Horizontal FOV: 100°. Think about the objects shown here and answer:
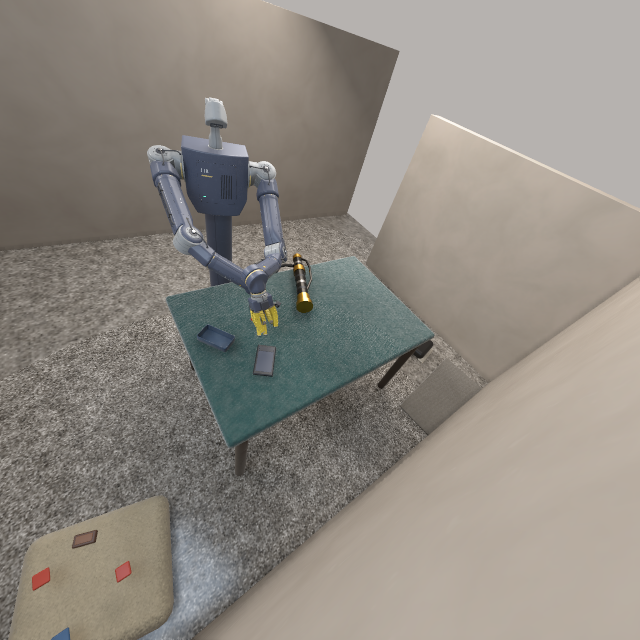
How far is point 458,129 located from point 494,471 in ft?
8.625

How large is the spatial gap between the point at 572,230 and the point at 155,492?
9.954ft

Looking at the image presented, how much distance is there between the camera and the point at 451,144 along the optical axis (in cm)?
224.1

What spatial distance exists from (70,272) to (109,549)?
2.153 m

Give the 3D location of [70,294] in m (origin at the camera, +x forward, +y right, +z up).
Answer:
(2.142, -1.997, 0.204)

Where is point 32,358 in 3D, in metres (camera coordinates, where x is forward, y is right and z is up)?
(1.759, -1.890, -0.253)

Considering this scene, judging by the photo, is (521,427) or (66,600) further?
(66,600)

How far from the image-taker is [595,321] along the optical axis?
1195 mm

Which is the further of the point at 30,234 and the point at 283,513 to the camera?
the point at 30,234

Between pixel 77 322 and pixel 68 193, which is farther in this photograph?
pixel 68 193

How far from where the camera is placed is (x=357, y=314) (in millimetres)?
1710

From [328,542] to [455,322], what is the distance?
7.598 ft

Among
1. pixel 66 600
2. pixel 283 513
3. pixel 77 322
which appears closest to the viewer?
pixel 66 600

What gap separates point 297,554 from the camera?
3.938 ft

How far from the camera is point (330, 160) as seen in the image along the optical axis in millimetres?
3415

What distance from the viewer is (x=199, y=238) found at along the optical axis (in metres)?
1.142

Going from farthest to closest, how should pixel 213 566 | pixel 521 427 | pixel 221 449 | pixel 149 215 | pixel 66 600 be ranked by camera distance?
pixel 149 215 → pixel 221 449 → pixel 213 566 → pixel 66 600 → pixel 521 427

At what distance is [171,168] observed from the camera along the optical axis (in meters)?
1.206

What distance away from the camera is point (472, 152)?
213.5 cm

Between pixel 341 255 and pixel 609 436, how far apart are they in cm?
330.5

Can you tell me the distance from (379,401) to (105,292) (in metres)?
2.437

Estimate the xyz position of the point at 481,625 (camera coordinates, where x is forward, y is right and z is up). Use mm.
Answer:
(190, 115, -217)

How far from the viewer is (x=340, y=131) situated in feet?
10.524
